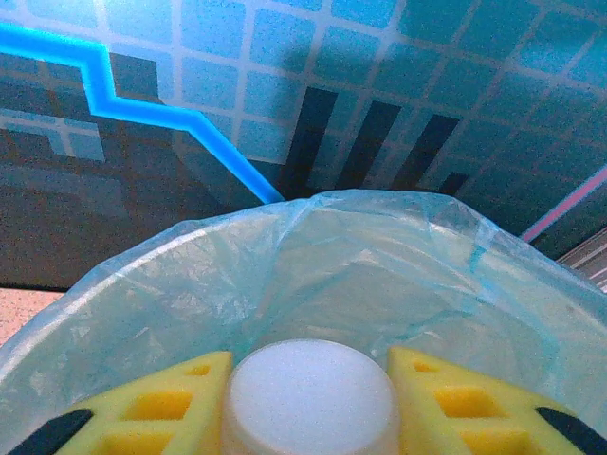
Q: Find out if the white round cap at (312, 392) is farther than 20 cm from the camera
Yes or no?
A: no
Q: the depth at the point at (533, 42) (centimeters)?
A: Somewhere near 20.6 cm.
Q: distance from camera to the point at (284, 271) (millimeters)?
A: Maybe 157 mm.
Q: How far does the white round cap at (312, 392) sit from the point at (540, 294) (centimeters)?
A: That's roughly 13.5 cm.
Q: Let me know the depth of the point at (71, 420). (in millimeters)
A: Estimated at 60 mm.
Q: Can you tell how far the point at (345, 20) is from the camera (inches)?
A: The camera is 7.7 in from the point at (345, 20).
